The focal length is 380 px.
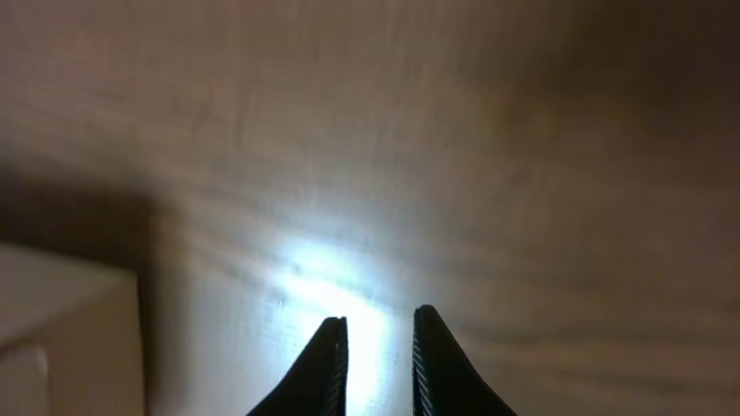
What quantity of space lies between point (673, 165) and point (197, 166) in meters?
0.226

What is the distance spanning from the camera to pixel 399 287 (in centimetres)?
19.4

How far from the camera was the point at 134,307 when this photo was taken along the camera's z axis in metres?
0.232

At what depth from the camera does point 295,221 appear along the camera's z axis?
199mm

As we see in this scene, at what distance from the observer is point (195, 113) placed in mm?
197

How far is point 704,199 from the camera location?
0.154 metres

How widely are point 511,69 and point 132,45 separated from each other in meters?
0.191

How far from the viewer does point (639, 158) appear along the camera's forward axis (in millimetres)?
156

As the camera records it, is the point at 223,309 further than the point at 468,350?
Yes

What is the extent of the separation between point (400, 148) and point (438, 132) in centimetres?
1.9

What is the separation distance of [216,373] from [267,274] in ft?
0.271

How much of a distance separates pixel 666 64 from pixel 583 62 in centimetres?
3.0

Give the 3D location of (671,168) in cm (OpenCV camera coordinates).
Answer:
(12.7, -1.6, 15.4)

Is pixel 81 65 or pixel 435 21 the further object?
pixel 81 65

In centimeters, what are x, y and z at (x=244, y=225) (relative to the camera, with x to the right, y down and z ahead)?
(-6.7, 1.1, 20.6)

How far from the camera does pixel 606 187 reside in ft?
0.530

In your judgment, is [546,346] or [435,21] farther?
[546,346]

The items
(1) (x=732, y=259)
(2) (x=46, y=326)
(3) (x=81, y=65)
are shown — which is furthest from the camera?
(3) (x=81, y=65)

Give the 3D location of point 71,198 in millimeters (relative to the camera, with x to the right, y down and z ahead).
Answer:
(-183, -5, 230)

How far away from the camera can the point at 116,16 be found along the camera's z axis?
194 millimetres

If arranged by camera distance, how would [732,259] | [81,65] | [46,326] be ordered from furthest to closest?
[81,65], [46,326], [732,259]

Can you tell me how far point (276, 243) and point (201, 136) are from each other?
7.0 cm

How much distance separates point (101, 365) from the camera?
213 millimetres
